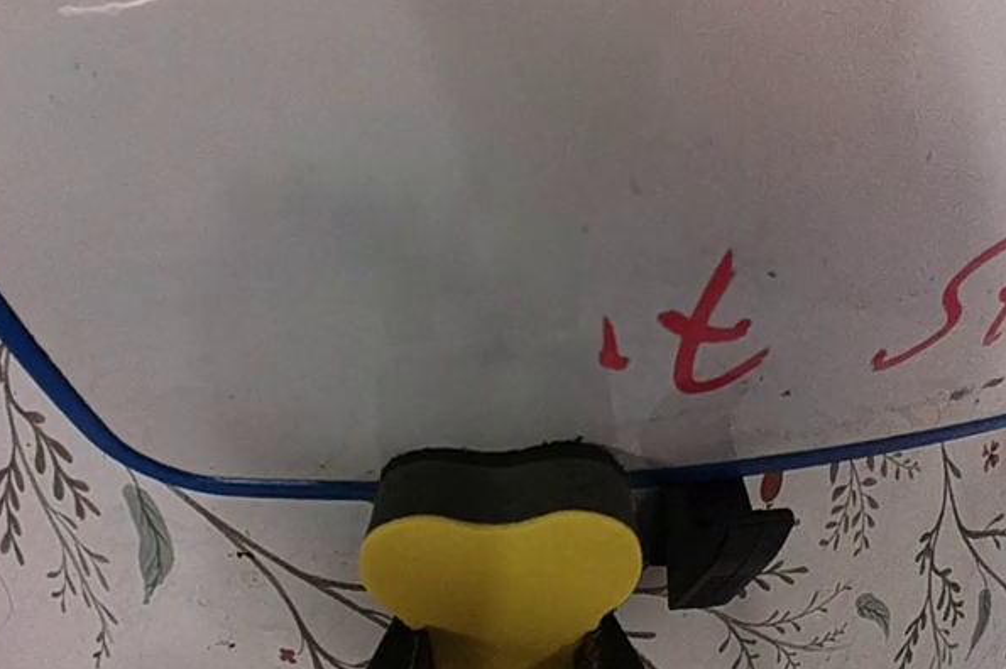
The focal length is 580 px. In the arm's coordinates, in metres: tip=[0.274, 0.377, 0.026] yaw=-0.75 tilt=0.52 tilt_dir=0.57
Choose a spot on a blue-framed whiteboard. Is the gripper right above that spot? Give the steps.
Blue-framed whiteboard: pixel (374, 169)
Going straight down, the gripper lands at: (504, 613)
Gap right in the image: about -0.016 m
Gap up in the image: about 0.063 m
Image right, in the arm's axes = (cos(yaw), sin(yaw)) = (cos(-0.75), sin(-0.75)) = (0.732, -0.682)
Image up, in the arm's axes = (-sin(yaw), cos(yaw)) = (0.682, 0.732)
Move = gap right * image right + gap up * image up = -0.016 * (0.732, -0.682) + 0.063 * (0.682, 0.732) = (0.031, 0.057) m
Goal = tip + move = (0.274, 0.377) + (0.031, 0.057) = (0.305, 0.434) m
Length of the move = sqrt(0.031^2 + 0.057^2) = 0.065 m
Lined up (within 0.02 m)? 0.065 >= 0.02, so no
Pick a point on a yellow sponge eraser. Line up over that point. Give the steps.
Yellow sponge eraser: pixel (504, 566)
Going straight down, the gripper lands at: (504, 613)
Gap right in the image: about -0.002 m
Gap up in the image: about 0.018 m
Image right, in the arm's axes = (cos(yaw), sin(yaw)) = (cos(-0.75), sin(-0.75)) = (0.732, -0.682)
Image up, in the arm's axes = (-sin(yaw), cos(yaw)) = (0.682, 0.732)
Move = gap right * image right + gap up * image up = -0.002 * (0.732, -0.682) + 0.018 * (0.682, 0.732) = (0.011, 0.015) m
Goal = tip + move = (0.274, 0.377) + (0.011, 0.015) = (0.285, 0.392) m
Length of the move = sqrt(0.011^2 + 0.015^2) = 0.019 m
Lined up to begin with (within 0.02 m)? 0.019 < 0.02, so yes
